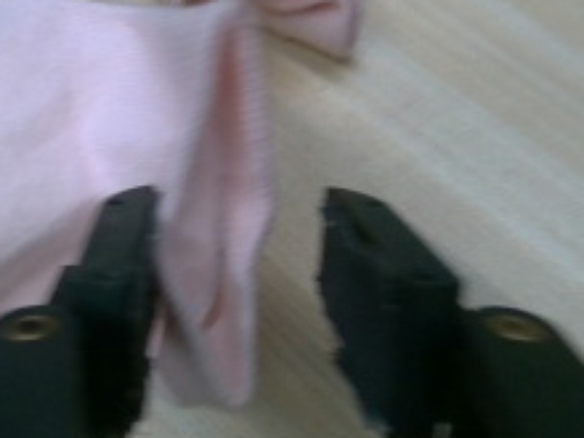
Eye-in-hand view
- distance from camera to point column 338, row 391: 13 centimeters
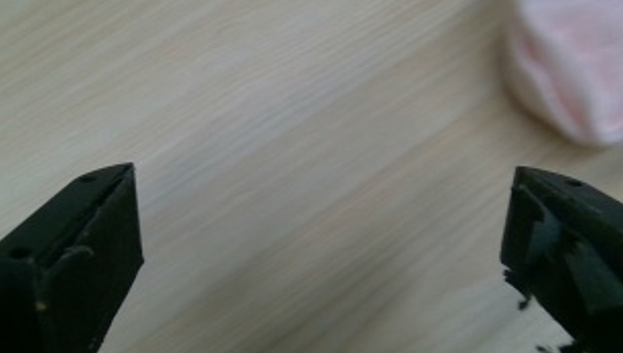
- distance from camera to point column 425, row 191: 14 centimeters
